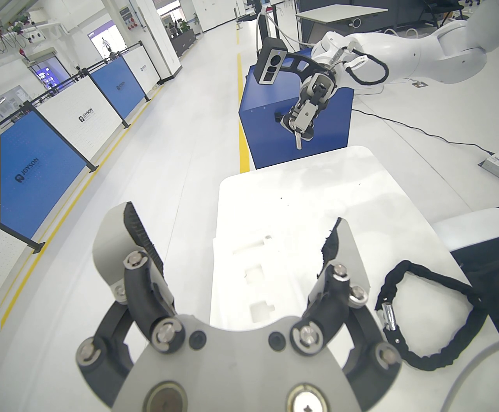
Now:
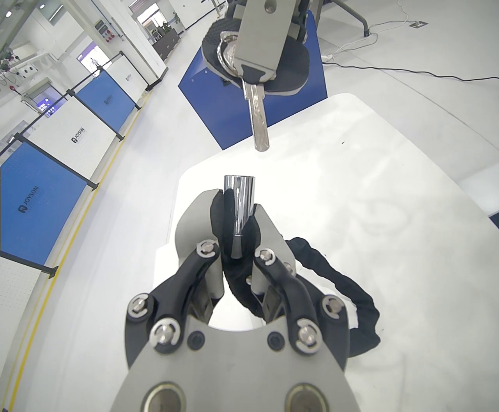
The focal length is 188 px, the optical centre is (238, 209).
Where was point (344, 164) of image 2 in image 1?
[360, 200]
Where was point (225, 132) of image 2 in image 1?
[263, 154]
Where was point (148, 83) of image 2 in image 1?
[160, 77]
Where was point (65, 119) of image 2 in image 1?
[76, 96]
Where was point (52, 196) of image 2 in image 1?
[50, 171]
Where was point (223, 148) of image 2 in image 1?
[257, 167]
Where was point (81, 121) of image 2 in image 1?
[91, 102]
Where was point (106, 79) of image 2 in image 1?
[122, 66]
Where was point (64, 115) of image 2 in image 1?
[75, 92]
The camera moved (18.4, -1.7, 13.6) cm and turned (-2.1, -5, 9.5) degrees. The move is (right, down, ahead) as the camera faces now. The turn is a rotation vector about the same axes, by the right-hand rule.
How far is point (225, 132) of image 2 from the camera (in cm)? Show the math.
In image 1: (263, 154)
Lens distortion: small
Corrected for the turn = (263, 154) rotated by (2.1, 5, -9.5) degrees = (270, 141)
Disparity in x = 270 - 225 = 45 px
Pixels from centre = 270 - 238 = 32 px
Depth = (focal length * move right - pixels from centre * move ahead) / disparity = (188 * 18.4 - 32 * 13.6) / 45 = (3459.2 - 435.2) / 45 = 3024 / 45 = 67.2 cm
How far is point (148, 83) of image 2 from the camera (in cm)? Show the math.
In image 1: (160, 77)
Lens distortion: small
Corrected for the turn = (160, 77) rotated by (2.1, 5, -9.5) degrees = (156, 85)
Disparity in x = 156 - 148 = 8 px, too small to triangulate
Depth by eye ~ 539.2 cm
